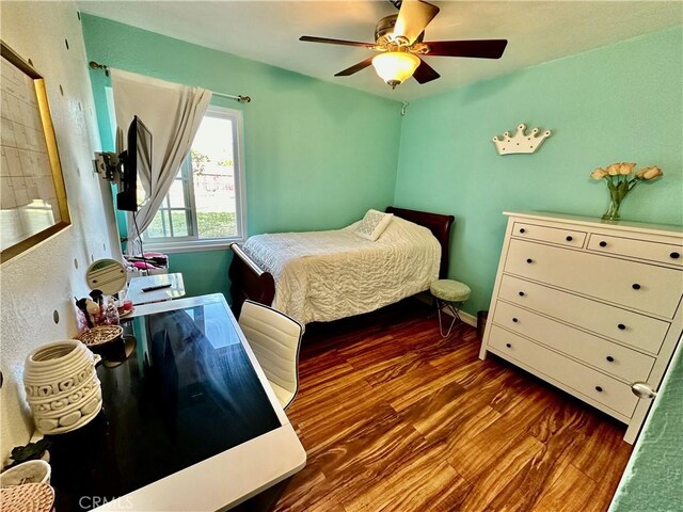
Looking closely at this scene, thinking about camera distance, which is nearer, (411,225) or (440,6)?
(440,6)

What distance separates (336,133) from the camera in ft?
10.4

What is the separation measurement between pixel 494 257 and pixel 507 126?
125 cm

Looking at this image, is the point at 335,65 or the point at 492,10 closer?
the point at 492,10

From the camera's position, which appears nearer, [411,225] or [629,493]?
[629,493]

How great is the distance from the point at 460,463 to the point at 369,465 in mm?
502

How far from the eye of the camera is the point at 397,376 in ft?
6.89

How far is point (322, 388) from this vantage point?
6.35 feet

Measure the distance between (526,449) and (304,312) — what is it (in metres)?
1.66

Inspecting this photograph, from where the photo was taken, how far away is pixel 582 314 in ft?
5.76

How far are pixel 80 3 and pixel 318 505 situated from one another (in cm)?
337

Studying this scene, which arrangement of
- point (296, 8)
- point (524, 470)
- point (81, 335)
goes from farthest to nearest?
1. point (296, 8)
2. point (524, 470)
3. point (81, 335)

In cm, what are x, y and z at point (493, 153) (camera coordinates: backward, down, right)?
(-264, -102, 151)

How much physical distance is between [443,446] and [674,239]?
5.48ft

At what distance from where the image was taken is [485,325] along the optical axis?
2434 millimetres

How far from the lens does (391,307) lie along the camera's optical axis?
127 inches

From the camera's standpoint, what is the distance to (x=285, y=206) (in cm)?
307

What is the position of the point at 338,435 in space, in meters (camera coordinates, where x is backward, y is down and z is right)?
(-1.58, 1.07, -0.02)

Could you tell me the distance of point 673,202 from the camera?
1.73 m

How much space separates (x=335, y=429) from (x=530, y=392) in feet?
4.93

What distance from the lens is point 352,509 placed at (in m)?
1.23

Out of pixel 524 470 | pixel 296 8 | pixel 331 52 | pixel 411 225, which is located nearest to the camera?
pixel 524 470

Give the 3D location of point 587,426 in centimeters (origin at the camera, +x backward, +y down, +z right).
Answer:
(-172, 110, 159)
